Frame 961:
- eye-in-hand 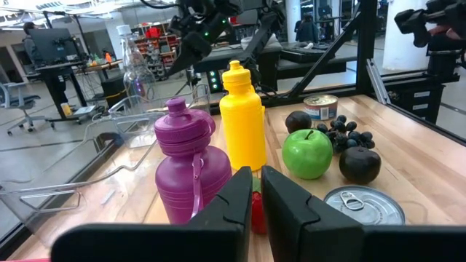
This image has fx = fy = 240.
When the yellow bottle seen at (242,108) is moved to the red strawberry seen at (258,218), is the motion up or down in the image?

down

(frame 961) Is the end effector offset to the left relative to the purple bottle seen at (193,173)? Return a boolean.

false

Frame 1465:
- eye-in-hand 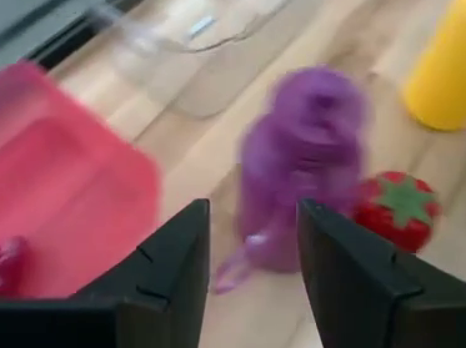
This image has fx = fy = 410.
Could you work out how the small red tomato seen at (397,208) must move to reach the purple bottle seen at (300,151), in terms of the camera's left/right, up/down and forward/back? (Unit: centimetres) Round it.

left 9 cm, up 4 cm, back 10 cm

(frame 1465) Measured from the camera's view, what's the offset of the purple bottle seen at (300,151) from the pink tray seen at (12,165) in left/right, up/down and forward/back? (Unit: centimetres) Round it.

right 23 cm, up 2 cm, back 19 cm

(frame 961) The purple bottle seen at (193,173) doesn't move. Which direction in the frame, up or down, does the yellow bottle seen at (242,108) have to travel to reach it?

down

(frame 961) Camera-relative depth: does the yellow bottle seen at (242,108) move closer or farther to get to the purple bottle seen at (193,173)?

closer

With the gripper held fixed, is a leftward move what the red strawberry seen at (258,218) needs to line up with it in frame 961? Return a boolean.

true

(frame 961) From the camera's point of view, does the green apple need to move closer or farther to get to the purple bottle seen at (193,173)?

closer

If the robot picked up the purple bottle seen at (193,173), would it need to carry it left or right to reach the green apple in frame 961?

right

